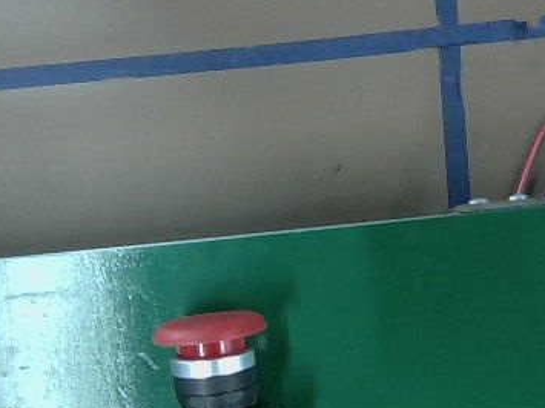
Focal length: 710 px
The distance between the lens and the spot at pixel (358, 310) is 26.0 cm.
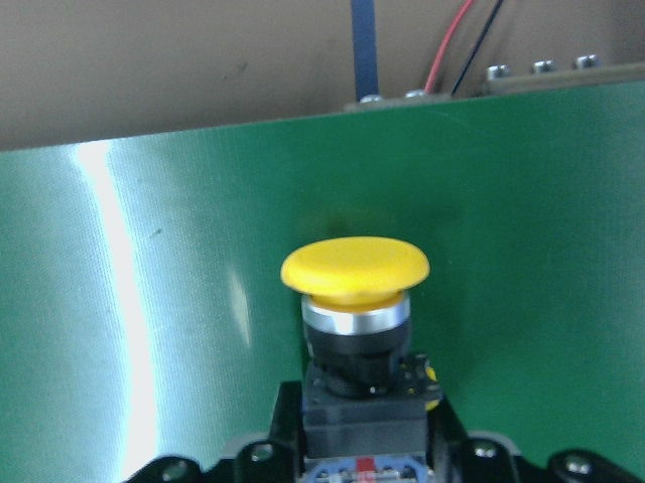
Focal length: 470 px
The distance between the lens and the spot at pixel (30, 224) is 15.8 cm.
